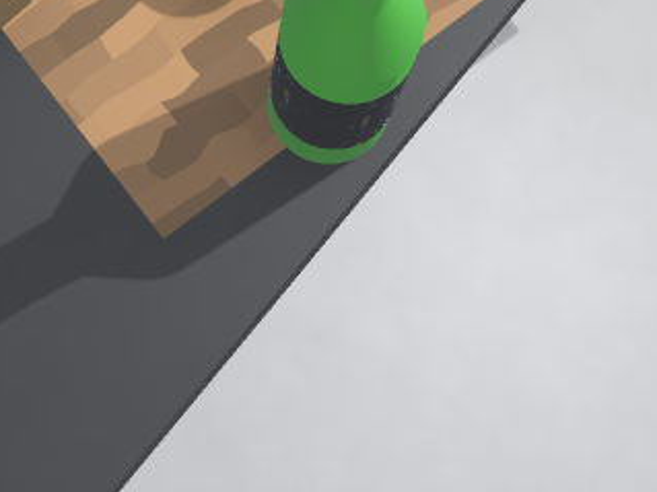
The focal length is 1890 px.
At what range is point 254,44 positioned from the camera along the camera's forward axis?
118.0 centimetres

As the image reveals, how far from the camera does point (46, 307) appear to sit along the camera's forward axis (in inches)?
44.97

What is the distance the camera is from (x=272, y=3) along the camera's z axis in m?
1.186

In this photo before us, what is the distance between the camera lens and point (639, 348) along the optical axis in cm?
178.8

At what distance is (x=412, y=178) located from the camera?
1.801 metres

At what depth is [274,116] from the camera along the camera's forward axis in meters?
1.143

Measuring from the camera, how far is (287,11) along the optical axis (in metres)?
0.986
